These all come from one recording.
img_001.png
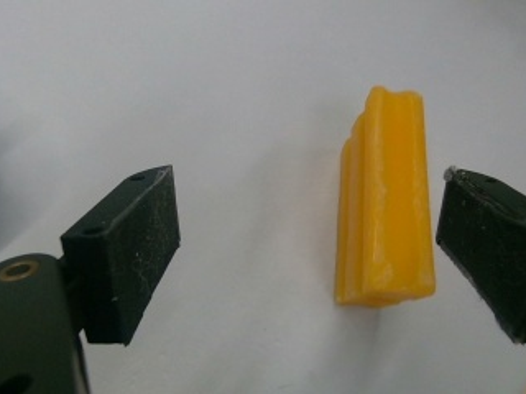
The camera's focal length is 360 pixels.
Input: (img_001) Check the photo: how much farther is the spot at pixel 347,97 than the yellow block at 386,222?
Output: 111 millimetres.
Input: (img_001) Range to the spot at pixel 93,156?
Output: 242 millimetres.
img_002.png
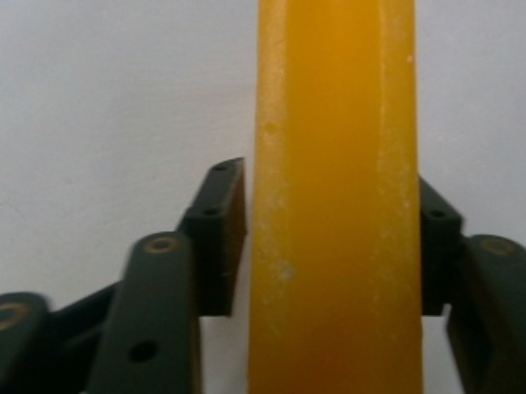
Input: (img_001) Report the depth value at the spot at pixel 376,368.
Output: 195 millimetres.
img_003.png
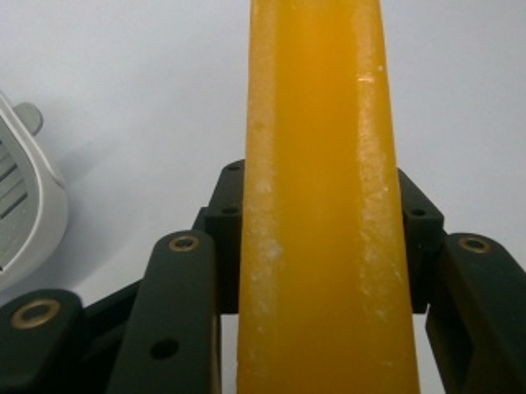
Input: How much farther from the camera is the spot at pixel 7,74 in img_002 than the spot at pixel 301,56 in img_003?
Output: 57 millimetres.
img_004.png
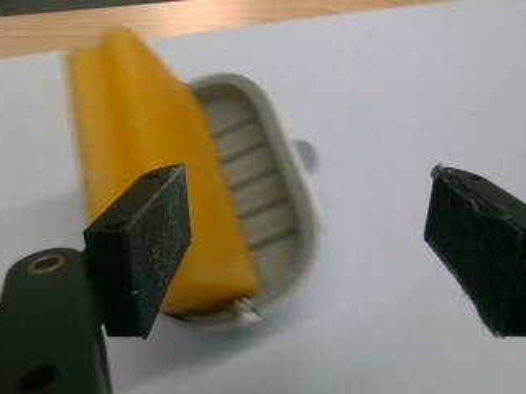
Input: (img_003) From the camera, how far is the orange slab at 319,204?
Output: 73 millimetres.
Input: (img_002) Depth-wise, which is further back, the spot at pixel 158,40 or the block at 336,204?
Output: The spot at pixel 158,40.
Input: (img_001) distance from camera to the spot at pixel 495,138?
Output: 259 millimetres.
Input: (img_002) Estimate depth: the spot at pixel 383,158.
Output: 71 millimetres.
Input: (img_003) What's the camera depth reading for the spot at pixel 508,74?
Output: 255 millimetres.
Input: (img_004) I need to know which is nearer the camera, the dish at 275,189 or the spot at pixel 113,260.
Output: The spot at pixel 113,260.
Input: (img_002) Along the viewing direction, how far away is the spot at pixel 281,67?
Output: 74 millimetres.
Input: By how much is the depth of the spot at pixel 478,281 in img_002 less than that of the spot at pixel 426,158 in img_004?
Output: 192 millimetres.
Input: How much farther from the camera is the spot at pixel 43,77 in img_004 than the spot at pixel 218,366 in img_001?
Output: 46 millimetres.
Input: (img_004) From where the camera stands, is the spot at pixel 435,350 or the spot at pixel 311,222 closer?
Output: The spot at pixel 311,222.
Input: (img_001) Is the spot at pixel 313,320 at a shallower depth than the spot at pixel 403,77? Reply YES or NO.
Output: YES.
